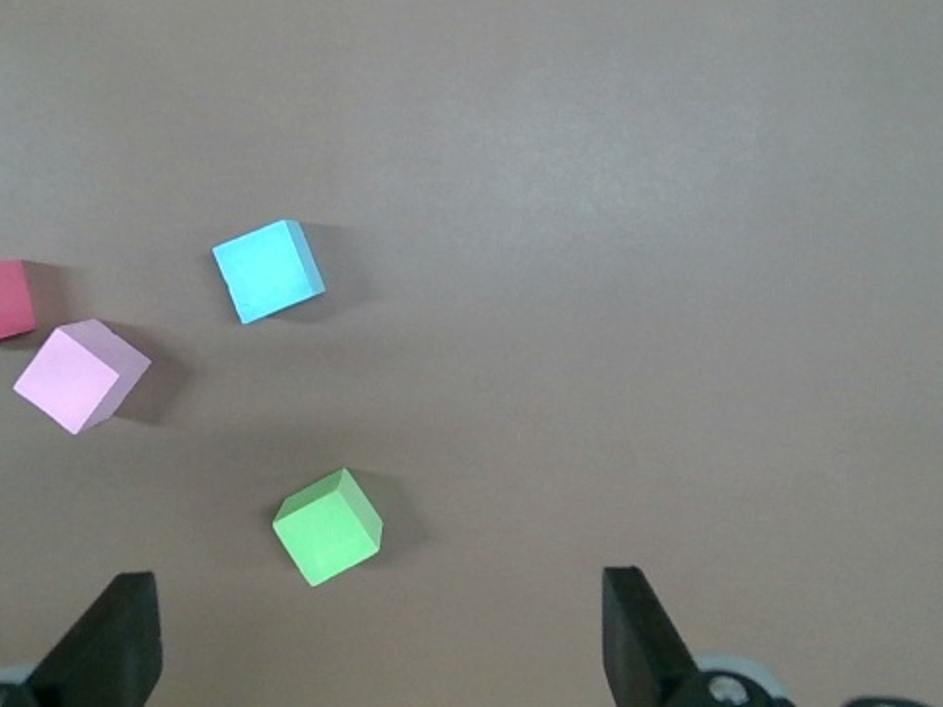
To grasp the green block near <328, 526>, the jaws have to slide left.
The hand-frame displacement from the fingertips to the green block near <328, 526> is 2.6 inches to the left, 6.1 inches down and 15.5 inches forward.
